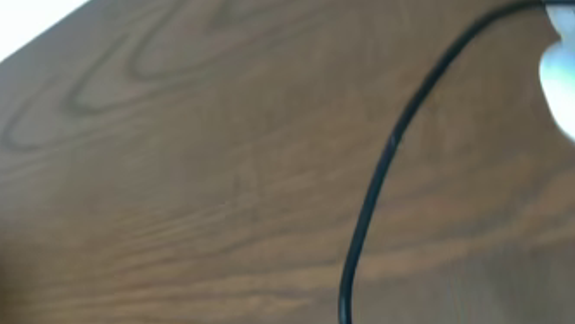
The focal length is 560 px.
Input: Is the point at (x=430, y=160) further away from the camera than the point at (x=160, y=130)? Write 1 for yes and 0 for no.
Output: 0
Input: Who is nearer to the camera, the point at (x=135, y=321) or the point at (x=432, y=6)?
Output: point at (x=432, y=6)
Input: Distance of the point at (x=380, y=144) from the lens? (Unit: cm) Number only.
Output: 36.9
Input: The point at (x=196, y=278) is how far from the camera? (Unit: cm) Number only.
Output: 43.7
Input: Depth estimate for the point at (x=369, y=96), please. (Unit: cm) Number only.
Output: 38.1
